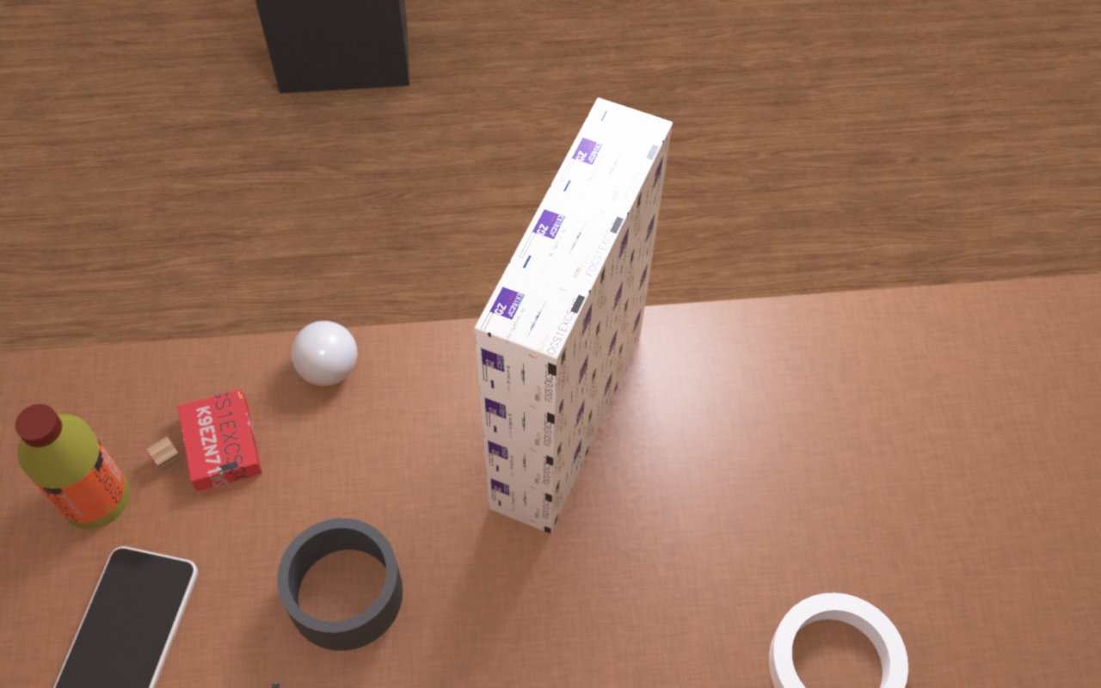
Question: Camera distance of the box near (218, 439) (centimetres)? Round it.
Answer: About 102 cm.

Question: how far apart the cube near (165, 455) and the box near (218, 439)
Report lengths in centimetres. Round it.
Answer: About 5 cm.

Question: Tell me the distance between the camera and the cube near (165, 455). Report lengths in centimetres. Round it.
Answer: About 101 cm.

